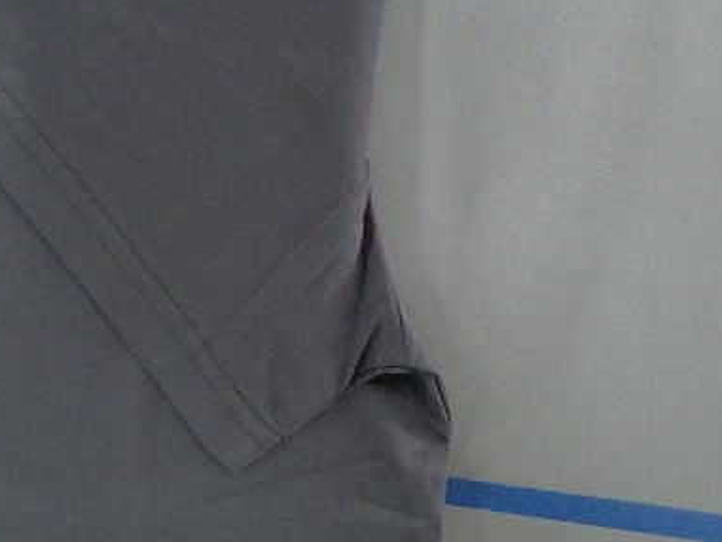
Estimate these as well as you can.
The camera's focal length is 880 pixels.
Please compute the straight-line distance between the surface at [685, 505] and the surface at [423, 143]. Use m.
approx. 0.15 m
Say the depth of the surface at [685, 505]. Use m.
approx. 0.29 m
Q: distance between the surface at [590, 150] and the surface at [29, 148], in m?
approx. 0.19 m
